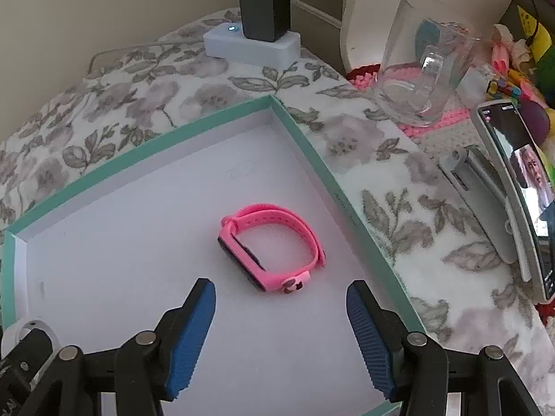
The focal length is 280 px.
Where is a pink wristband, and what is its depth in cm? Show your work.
Location: (256, 215)
Opposite edges: (241, 209), (306, 281)
Size in the image = sqrt((306 - 241)^2 + (281 - 209)^2) = 97 px
Real size: about 6.2 cm
Depth = focal length * real size / size in the image = 280 * 6.2 / 97 = 17.9 cm
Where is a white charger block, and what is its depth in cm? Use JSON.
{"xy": [226, 41], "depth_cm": 27.9}
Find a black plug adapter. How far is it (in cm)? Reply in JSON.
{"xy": [264, 0], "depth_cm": 21.8}
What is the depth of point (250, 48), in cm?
27.4
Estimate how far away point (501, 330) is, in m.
0.140
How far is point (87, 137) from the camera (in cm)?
26.0
